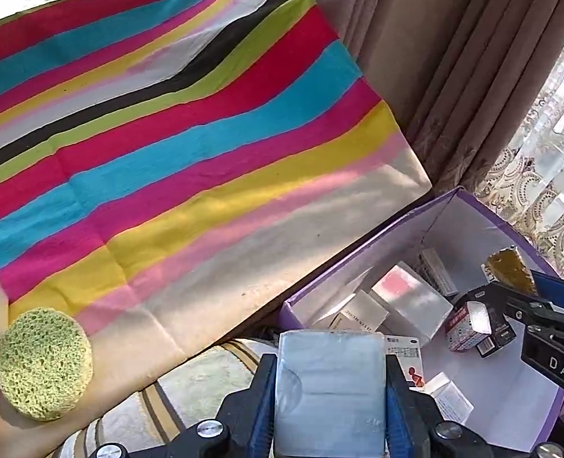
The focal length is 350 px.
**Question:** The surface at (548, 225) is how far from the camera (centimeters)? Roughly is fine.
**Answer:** 88 cm

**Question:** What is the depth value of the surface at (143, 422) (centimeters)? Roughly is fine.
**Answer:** 15 cm

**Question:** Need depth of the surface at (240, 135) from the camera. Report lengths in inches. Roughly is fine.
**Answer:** 16 in

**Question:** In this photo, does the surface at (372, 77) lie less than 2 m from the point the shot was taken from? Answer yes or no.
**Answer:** Yes

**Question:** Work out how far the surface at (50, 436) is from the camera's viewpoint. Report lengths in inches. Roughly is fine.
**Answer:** 6 in

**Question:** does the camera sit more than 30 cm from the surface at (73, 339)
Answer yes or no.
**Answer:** No

